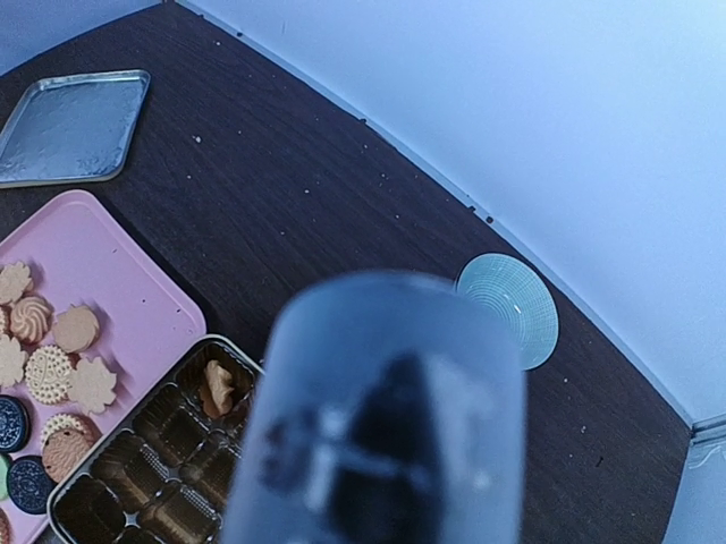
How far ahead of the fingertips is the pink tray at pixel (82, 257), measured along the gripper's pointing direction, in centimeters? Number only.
19
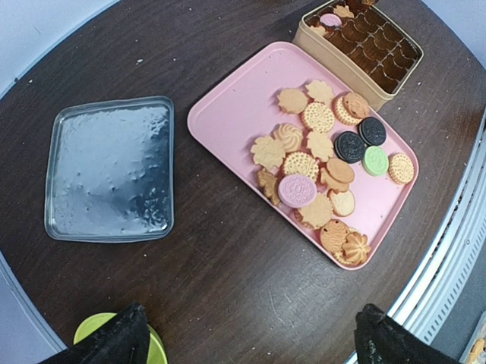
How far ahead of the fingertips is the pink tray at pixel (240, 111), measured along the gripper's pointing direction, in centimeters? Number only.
28
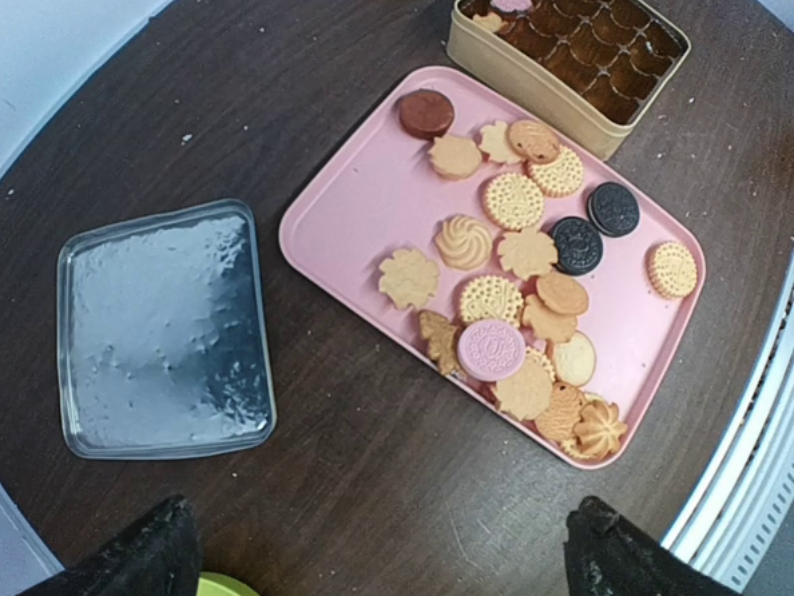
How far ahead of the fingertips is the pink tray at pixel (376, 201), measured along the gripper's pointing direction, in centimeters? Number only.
27
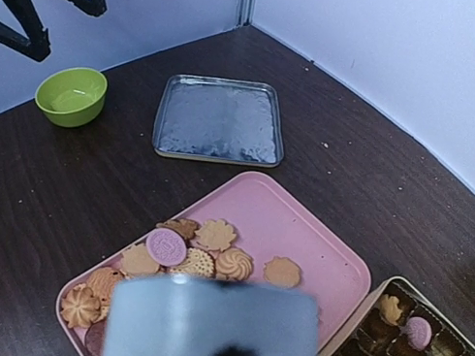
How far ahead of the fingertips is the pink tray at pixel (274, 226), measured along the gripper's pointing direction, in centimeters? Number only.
26
